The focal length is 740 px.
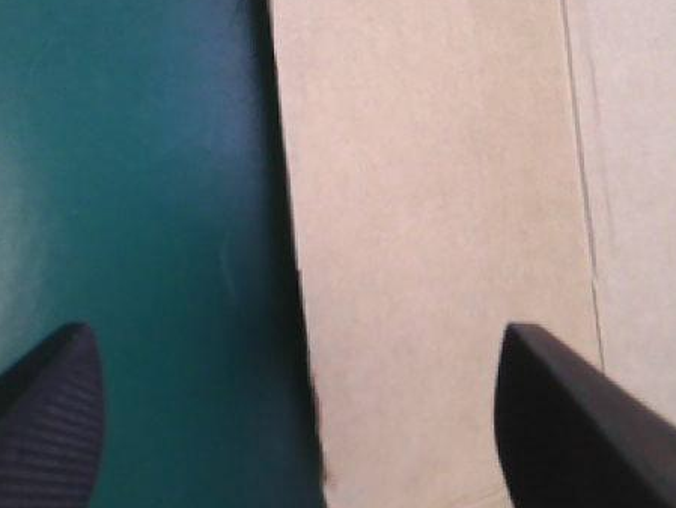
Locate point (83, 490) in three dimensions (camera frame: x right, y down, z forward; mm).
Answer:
(-37, 34, 111)

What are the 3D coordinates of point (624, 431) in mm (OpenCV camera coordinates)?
(32, 20, 89)

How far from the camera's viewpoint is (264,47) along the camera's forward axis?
194mm

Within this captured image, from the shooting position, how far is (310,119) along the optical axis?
0.638 ft

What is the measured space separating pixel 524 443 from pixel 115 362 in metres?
0.11

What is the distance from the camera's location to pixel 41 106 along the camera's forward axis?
183 millimetres

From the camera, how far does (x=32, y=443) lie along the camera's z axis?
0.09 m

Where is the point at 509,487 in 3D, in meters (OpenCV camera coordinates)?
(0.026, 0.035, 0.119)

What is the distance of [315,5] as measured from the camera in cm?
19.3

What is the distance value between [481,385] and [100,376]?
0.12 meters

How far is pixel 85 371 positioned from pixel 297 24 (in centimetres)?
11.8

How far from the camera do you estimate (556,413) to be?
0.328ft

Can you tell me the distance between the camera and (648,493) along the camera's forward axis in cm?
7.8

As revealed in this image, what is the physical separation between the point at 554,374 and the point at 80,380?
0.07 meters

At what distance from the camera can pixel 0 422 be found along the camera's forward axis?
0.09 metres

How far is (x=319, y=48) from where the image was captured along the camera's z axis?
7.63 inches
